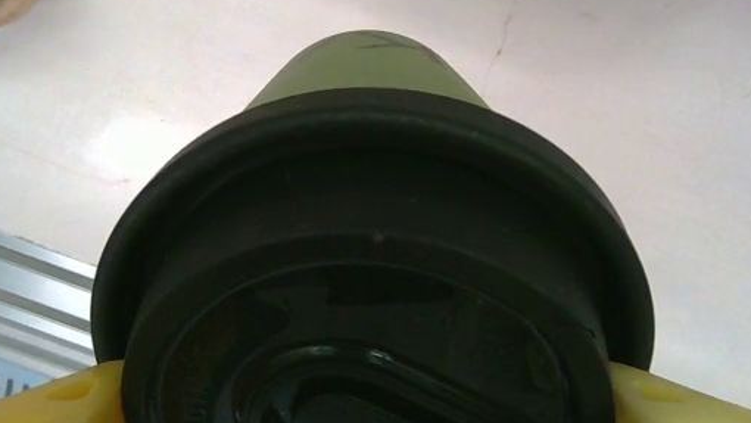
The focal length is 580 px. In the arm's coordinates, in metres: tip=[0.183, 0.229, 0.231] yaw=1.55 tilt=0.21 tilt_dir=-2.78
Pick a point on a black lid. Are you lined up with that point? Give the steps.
Black lid: at (368, 299)
Going straight down, the gripper lands at: (366, 397)
Error right in the picture ≈ 0.001 m
Error up in the picture ≈ 0.027 m
Picture right, in the arm's axes = (cos(yaw), sin(yaw)) = (cos(1.55), sin(1.55)) = (0.021, 1.000)
Picture up, in the arm's axes = (-sin(yaw), cos(yaw)) = (-1.000, 0.021)
Move = error right · picture right + error up · picture up = 0.001 · (0.021, 1.000) + 0.027 · (-1.000, 0.021) = (-0.027, 0.002) m
Goal = tip + move = (0.183, 0.229) + (-0.027, 0.002) = (0.156, 0.231) m
Length of the move = √((-0.027)² + 0.002²) = 0.027 m
Lined up (within 0.02 m)? 0.027 ≥ 0.02, so no
